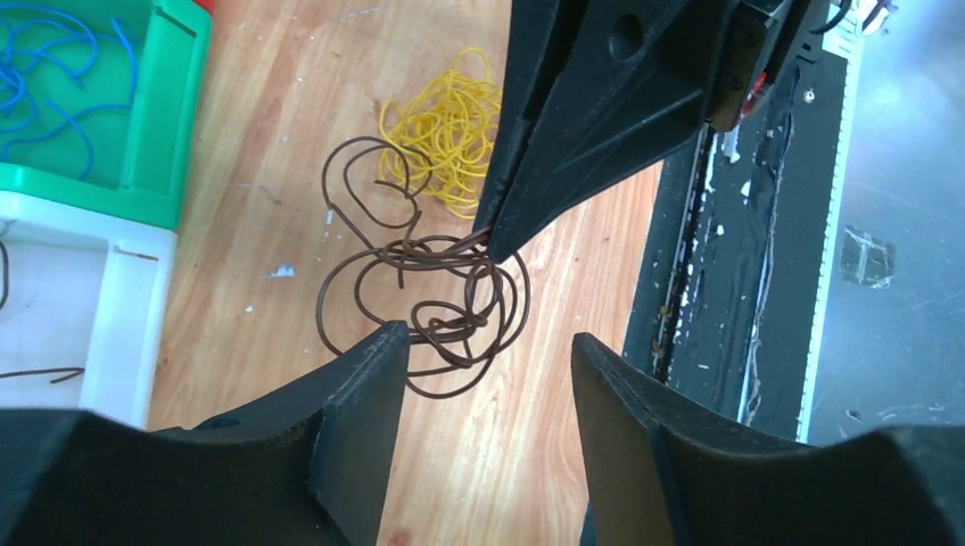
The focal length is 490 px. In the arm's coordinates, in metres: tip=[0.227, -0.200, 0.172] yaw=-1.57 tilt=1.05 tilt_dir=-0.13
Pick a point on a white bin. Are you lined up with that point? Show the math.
White bin: pixel (91, 261)
Going straight down, the gripper lands at: (430, 347)
Gap right in the picture ≈ -0.185 m
Gap up in the picture ≈ 0.041 m
Picture right, in the arm's axes = (cos(yaw), sin(yaw)) = (cos(-1.57), sin(-1.57)) = (0.001, -1.000)
Picture up, in the arm's axes = (-sin(yaw), cos(yaw)) = (1.000, 0.001)
Move = gap right · picture right + gap up · picture up = -0.185 · (0.001, -1.000) + 0.041 · (1.000, 0.001) = (0.041, 0.185) m
Target = tip + move = (0.227, -0.200) + (0.041, 0.185) = (0.268, -0.015) m
Distance to move = √(0.041² + 0.185²) = 0.189 m
Lined up (within 0.02 m)? 0.189 ≥ 0.02, so no
